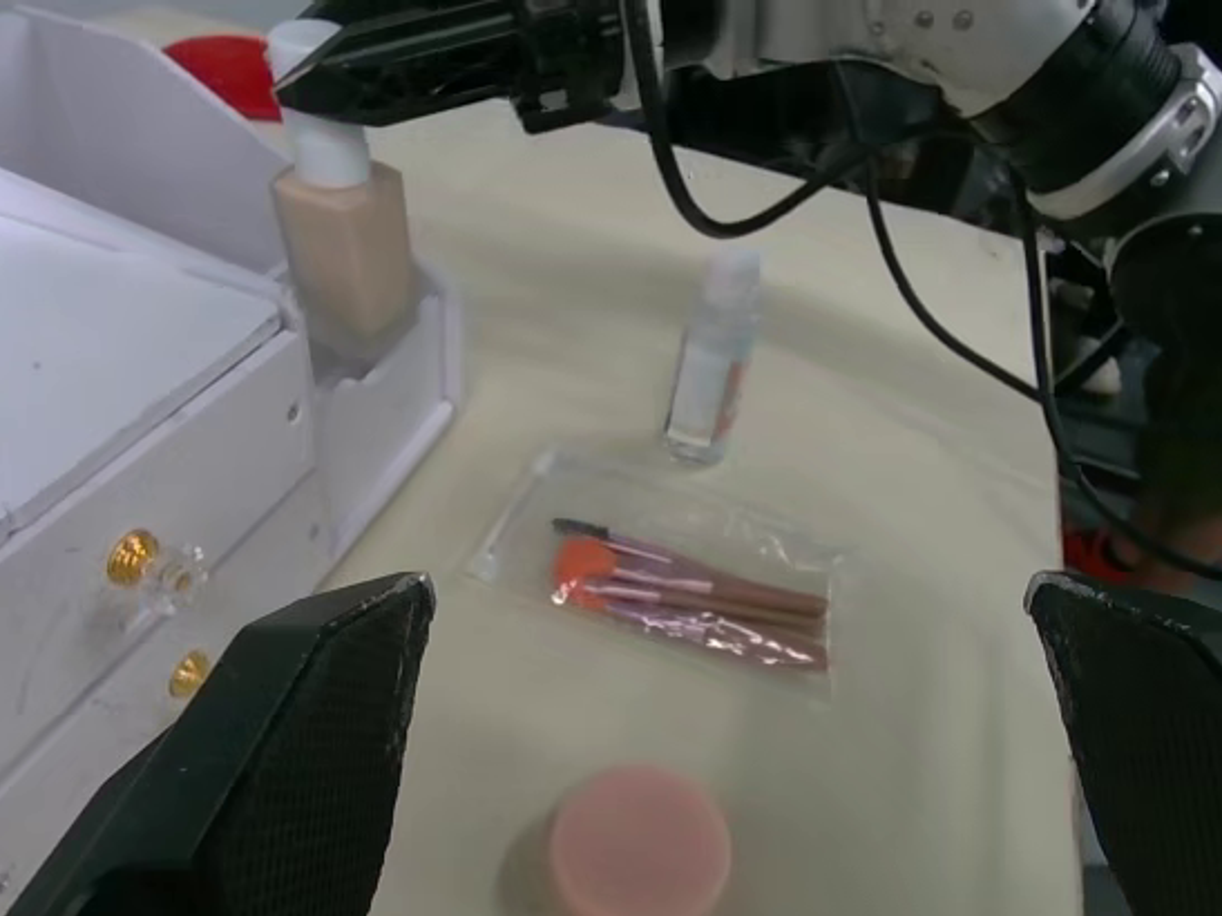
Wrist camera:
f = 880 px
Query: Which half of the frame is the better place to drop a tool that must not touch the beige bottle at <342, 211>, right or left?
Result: right
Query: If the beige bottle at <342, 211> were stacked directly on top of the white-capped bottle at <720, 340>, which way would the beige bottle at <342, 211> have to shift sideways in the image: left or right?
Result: right
